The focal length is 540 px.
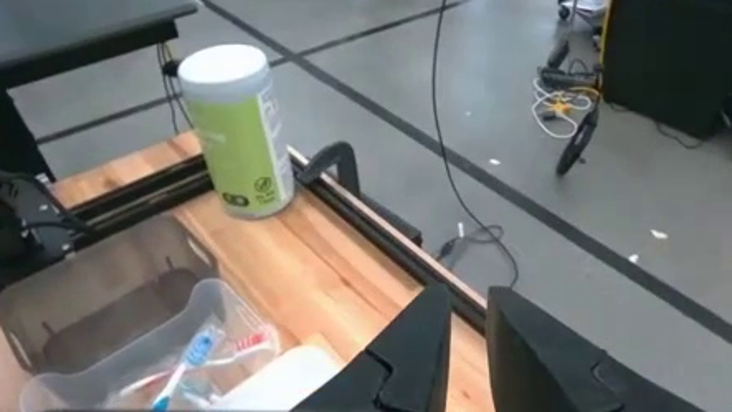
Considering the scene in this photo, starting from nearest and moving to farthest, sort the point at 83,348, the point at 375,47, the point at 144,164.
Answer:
the point at 83,348 < the point at 144,164 < the point at 375,47

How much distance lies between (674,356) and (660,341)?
5.3 cm

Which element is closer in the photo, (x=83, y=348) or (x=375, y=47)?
(x=83, y=348)

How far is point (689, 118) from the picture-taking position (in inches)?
78.06

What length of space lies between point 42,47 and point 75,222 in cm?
27.9

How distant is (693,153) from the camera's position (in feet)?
6.537

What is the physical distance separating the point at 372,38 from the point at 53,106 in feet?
4.883

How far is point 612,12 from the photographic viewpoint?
1977 mm

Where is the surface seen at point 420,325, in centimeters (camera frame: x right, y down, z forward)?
(0.9, 1.8, 8.2)

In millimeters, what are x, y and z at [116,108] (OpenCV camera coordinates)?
(-1016, -401, 2321)

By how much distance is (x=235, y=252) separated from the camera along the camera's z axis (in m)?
0.658

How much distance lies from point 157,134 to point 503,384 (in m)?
2.208

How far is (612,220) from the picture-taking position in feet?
5.707

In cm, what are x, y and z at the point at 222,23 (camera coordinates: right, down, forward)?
(-78.8, -101.3, 308.1)

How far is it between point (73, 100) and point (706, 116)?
262.0 centimetres

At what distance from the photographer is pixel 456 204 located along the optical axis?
5.917ft

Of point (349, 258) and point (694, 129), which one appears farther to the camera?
point (694, 129)

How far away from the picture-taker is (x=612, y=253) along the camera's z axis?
1.632 metres

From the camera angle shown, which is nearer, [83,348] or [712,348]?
[83,348]

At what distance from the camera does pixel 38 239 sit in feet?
2.247

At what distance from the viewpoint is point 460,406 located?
52.0 centimetres

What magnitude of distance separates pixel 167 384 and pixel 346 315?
0.181m

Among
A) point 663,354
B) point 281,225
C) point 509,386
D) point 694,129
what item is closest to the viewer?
point 509,386
